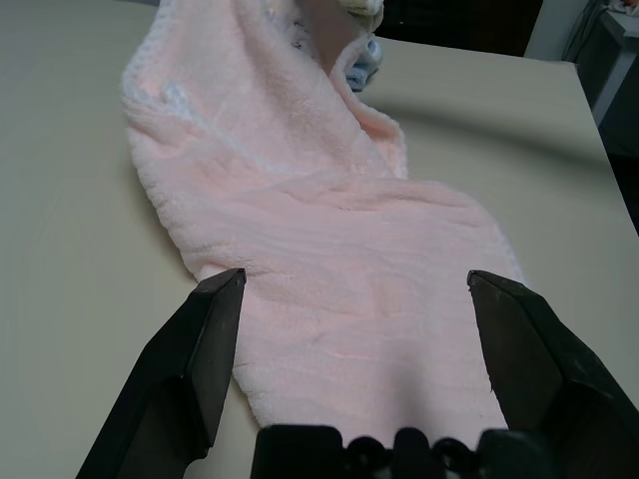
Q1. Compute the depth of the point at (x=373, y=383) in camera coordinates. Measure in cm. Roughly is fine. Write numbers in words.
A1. Seventeen centimetres.

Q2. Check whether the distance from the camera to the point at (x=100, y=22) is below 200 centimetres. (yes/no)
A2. Yes.

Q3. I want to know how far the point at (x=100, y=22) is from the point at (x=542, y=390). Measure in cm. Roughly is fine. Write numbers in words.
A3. Eighty-seven centimetres.

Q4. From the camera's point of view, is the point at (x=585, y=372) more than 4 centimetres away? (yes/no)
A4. Yes.

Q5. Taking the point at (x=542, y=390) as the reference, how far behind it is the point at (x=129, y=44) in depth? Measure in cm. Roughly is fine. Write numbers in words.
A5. Fifty-two centimetres.

